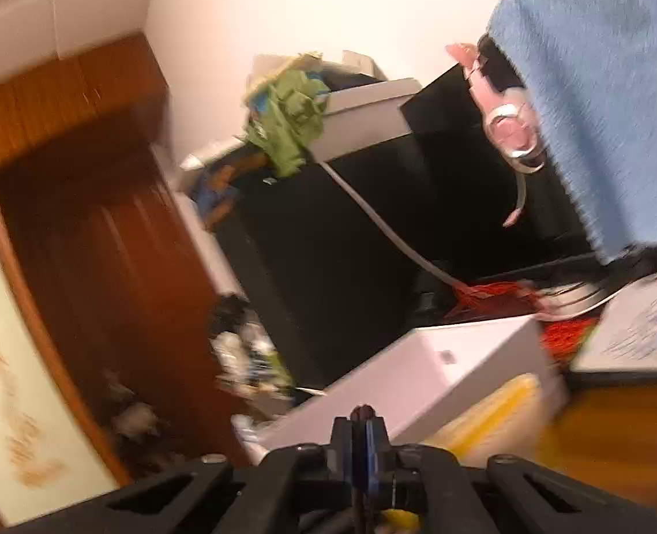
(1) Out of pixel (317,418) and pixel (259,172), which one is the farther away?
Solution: pixel (259,172)
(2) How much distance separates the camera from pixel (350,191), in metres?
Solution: 0.719 m
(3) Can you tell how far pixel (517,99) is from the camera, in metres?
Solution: 0.485 m
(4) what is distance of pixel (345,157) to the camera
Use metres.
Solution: 0.744 m
